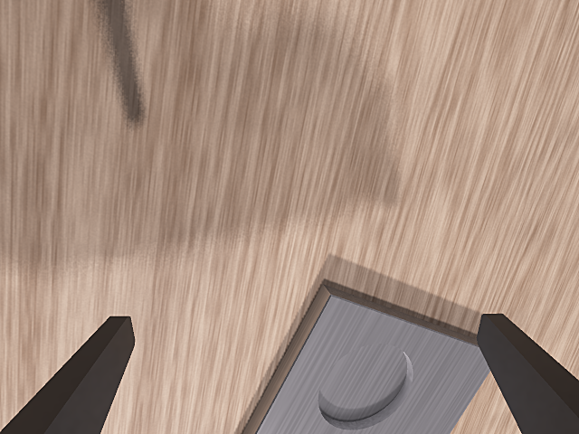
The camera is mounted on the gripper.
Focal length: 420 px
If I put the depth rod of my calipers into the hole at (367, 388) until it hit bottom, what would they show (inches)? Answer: 0.2
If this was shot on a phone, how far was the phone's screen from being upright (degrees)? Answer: 65
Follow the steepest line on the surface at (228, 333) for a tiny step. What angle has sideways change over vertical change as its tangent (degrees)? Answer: 90
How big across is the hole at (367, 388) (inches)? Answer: 1.8
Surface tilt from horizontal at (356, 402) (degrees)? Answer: 0
